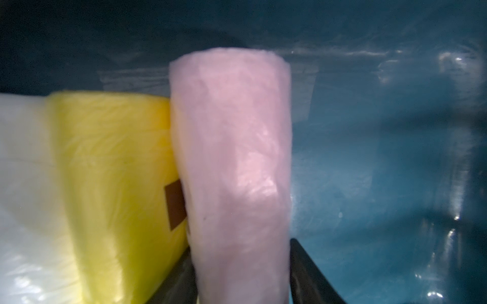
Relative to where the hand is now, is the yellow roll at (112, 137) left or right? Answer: Left
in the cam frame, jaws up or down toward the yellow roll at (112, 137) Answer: Up
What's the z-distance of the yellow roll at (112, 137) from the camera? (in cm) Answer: 5.5 cm
